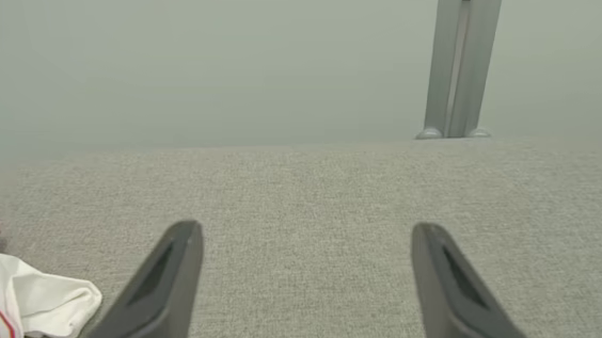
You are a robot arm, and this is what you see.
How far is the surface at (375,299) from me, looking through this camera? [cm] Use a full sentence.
The camera sees the surface at (375,299) at a depth of 26.3 cm.
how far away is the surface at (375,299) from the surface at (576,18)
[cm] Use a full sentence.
Between the surface at (576,18) and the surface at (375,299), the distance is 59.0 cm.
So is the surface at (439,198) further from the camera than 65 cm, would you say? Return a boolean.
false
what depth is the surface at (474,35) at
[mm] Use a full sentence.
From the viewpoint of this photo, the surface at (474,35) is 699 mm away.
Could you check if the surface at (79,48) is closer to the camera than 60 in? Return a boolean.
true
